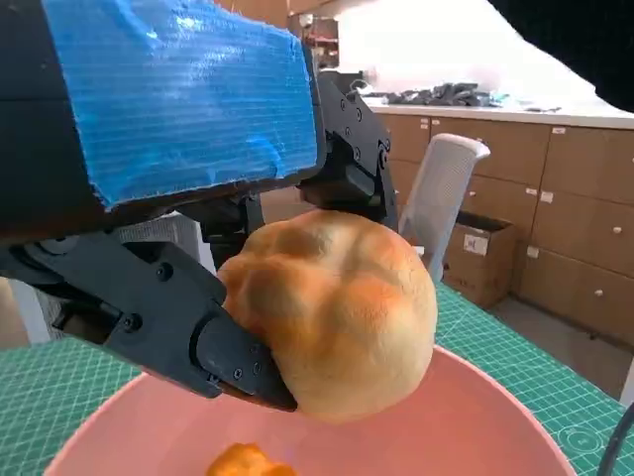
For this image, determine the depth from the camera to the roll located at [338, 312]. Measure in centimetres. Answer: 11.4cm
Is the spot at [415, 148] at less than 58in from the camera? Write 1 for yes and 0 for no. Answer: 0
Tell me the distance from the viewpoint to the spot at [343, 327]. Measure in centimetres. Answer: 11.2cm
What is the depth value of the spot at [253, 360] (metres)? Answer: 0.110m
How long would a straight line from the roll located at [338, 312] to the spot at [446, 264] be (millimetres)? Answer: 1889mm
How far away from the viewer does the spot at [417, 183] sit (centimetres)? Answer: 132.1cm
